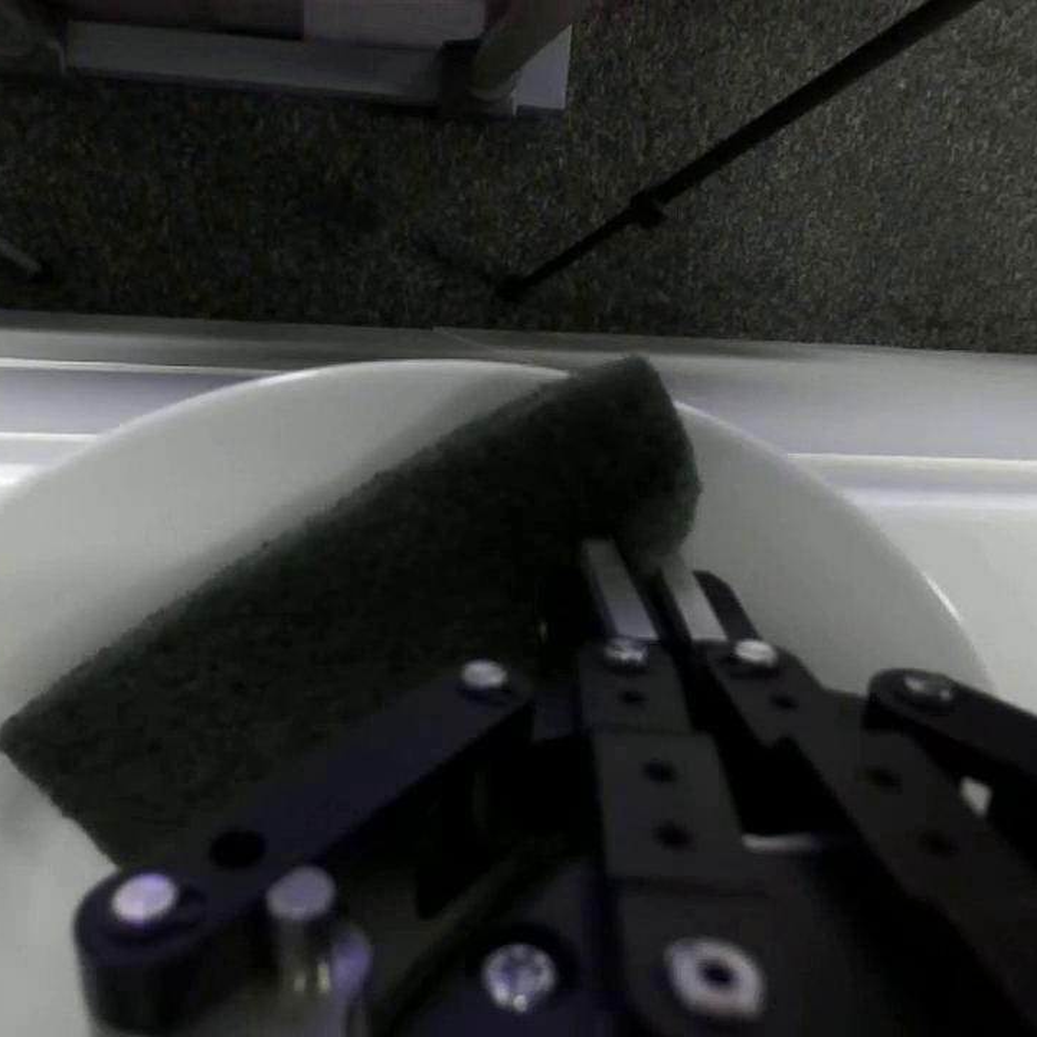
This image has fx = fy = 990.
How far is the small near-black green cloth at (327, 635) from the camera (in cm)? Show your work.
Physical size ≈ 12.3 cm
Opposite edges: (49, 796), (683, 431)
Apparent size = √((683 - 49)² + (796 - 431)²) = 732 px
Depth = focal length × physical size / apparent size = 990 × 12.3 / 732 = 16.6 cm
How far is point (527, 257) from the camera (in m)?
1.048
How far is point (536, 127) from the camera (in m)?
1.018
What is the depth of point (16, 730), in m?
0.160
